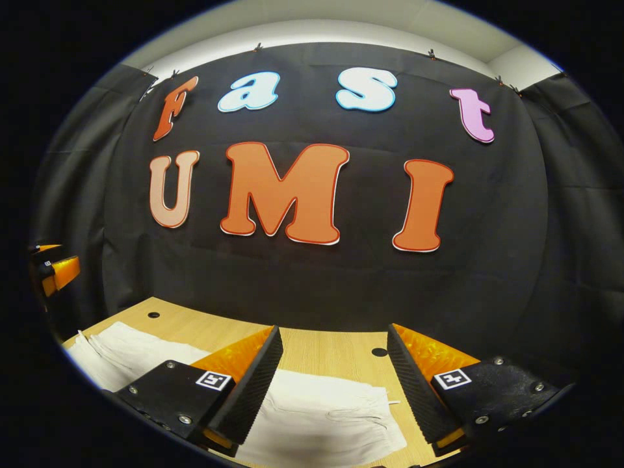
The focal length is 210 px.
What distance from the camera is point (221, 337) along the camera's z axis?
23.58 inches

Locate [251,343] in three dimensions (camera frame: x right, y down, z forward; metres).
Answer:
(-0.038, 0.074, 0.111)

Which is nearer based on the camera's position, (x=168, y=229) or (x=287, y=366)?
(x=287, y=366)

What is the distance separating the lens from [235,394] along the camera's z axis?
5.6 centimetres

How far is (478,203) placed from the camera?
18.36 inches

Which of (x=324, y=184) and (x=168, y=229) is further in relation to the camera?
(x=168, y=229)

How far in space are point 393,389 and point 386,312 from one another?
0.870 feet

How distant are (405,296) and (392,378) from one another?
0.266 meters

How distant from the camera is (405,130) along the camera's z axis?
0.471 meters

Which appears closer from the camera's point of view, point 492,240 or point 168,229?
point 492,240

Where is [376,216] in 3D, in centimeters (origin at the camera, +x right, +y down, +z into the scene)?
(15.7, -5.3, 51.2)

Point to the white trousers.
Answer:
(318,416)

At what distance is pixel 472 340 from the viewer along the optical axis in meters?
0.489

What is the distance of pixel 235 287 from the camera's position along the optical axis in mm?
622

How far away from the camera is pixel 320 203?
0.512 metres

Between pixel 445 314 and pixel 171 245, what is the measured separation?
3.175 ft

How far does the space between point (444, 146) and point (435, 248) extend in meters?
0.325

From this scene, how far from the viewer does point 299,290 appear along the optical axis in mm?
578
